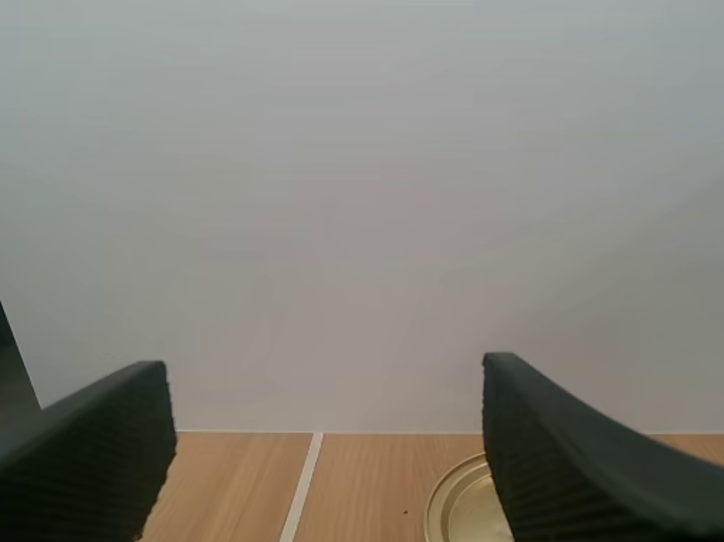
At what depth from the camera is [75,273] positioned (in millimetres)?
601

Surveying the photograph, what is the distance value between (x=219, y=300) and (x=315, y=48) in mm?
273

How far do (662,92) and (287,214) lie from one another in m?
0.360

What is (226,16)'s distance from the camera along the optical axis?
481 mm

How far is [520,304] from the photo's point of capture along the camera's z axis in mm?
548

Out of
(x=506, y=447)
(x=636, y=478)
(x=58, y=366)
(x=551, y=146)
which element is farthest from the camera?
(x=58, y=366)

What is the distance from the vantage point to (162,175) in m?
0.545

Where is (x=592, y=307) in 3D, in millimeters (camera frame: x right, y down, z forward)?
(229, 36, 538)

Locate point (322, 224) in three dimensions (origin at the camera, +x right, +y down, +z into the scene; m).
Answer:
(-0.038, -0.045, 0.546)

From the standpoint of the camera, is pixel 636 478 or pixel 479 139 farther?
pixel 479 139

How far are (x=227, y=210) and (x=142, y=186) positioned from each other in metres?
0.087

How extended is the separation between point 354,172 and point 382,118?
0.057 metres

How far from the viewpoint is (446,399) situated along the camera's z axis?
0.596m

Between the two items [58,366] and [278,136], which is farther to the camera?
[58,366]

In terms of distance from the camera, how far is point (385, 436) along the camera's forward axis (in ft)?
2.026

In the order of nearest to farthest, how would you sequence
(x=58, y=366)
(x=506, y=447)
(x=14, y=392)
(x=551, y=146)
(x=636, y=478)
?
(x=636, y=478) → (x=506, y=447) → (x=551, y=146) → (x=58, y=366) → (x=14, y=392)

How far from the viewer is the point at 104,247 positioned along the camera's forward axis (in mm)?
585

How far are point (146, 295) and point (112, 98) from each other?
0.669ft

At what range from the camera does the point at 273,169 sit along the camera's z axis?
0.531 meters

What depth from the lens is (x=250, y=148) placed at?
52.5 cm

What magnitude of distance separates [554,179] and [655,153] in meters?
0.091

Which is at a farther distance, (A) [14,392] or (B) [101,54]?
(A) [14,392]

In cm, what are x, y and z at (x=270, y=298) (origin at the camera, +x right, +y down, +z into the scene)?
(-9.5, 2.9, 58.3)
